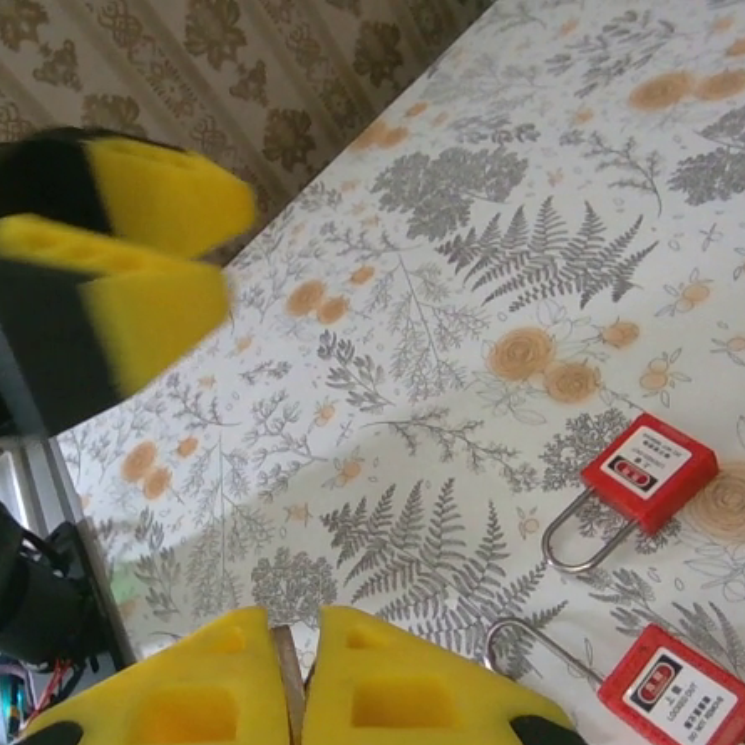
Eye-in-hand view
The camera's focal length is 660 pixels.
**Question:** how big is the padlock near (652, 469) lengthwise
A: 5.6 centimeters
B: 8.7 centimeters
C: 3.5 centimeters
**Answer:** B

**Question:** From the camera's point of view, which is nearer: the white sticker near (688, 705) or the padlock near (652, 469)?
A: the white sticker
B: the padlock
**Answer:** A

